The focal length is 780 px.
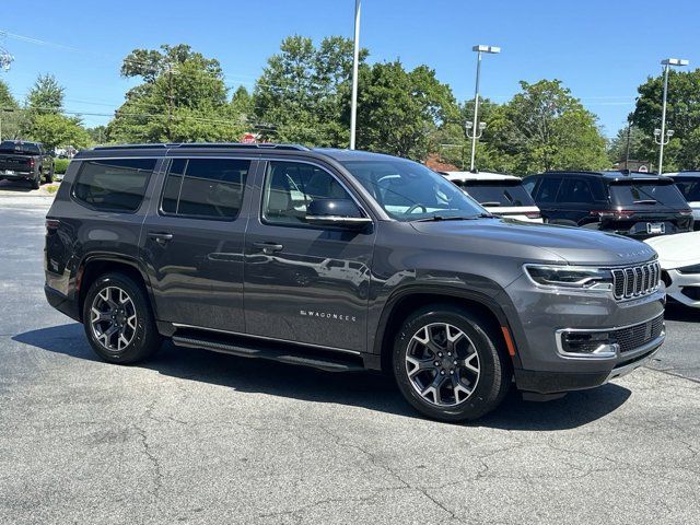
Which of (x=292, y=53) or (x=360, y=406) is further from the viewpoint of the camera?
(x=292, y=53)

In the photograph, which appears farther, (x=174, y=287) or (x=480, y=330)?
(x=174, y=287)

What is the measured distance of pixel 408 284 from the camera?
520 cm

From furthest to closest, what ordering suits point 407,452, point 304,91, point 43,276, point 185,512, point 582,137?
point 304,91 → point 582,137 → point 43,276 → point 407,452 → point 185,512

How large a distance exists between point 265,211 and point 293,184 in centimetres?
30

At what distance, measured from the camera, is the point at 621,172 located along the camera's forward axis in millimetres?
12828

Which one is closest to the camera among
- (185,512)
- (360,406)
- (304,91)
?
(185,512)

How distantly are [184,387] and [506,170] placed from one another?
5747cm

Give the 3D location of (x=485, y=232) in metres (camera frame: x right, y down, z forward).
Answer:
(0.90, -0.20, 5.21)

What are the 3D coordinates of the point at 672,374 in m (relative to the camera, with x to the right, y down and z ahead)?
(2.76, 0.96, 6.68)

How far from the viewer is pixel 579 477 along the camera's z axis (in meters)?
4.29

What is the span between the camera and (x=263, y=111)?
231ft

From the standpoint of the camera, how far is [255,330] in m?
5.95

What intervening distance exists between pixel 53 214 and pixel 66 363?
1.37 metres

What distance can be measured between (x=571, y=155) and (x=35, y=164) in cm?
3698

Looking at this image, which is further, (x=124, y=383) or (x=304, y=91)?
(x=304, y=91)

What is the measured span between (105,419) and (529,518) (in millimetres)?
2967

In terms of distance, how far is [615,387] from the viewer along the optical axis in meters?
6.20

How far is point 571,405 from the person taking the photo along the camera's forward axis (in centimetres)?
571

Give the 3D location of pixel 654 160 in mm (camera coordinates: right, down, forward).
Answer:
(24952, -8377, 63781)

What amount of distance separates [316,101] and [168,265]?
65070mm

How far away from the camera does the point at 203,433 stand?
16.5 feet

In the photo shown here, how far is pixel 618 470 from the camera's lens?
4.39m
